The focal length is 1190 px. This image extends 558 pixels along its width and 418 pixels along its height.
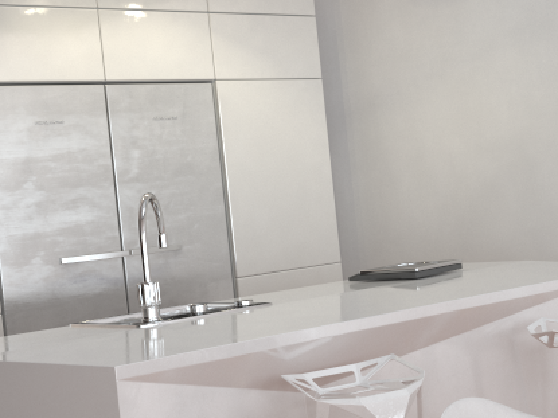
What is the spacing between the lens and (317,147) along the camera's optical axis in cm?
587

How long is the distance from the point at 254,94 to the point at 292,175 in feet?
1.41

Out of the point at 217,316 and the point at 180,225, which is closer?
the point at 217,316

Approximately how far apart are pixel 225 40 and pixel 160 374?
2.80 metres

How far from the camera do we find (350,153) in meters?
6.18

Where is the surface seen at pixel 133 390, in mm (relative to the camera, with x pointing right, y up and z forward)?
(-354, -448, 2991)

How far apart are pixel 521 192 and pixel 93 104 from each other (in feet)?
6.25

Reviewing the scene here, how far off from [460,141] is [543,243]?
0.67 m

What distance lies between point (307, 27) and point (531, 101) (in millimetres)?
1263

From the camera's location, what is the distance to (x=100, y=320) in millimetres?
3992

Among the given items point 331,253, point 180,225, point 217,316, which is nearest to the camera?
point 217,316

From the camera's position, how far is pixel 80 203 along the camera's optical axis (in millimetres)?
5090

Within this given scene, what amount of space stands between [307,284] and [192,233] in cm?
68

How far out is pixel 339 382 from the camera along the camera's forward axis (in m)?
3.51

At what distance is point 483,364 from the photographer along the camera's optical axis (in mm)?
3814

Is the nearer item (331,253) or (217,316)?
(217,316)

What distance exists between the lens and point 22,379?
3.14m

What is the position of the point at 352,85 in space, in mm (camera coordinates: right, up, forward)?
(381, 635, 6119)

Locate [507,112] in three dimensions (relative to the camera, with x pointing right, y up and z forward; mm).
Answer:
(1029, 437, 5305)

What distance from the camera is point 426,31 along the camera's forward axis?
18.6 ft

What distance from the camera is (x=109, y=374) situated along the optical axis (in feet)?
9.73

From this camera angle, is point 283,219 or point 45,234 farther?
point 283,219

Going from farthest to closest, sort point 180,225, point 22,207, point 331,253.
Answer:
point 331,253, point 180,225, point 22,207
